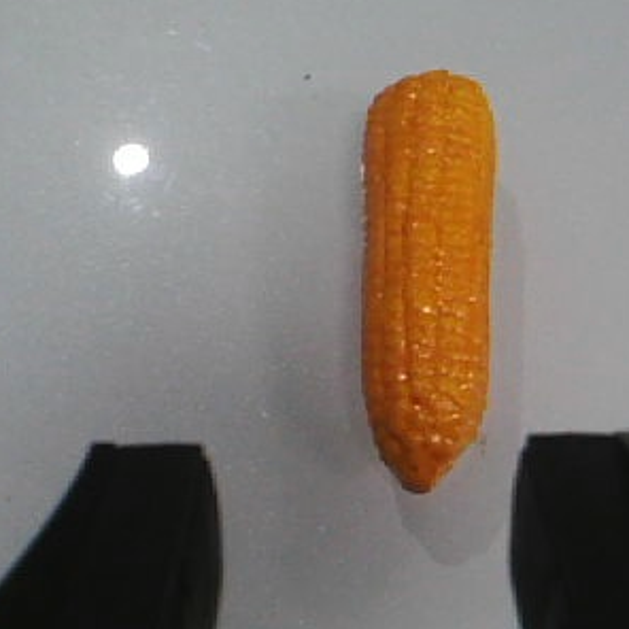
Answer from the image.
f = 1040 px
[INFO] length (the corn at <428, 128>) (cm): 13.4
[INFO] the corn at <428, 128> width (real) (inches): 1.5
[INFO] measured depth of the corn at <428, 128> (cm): 32.9
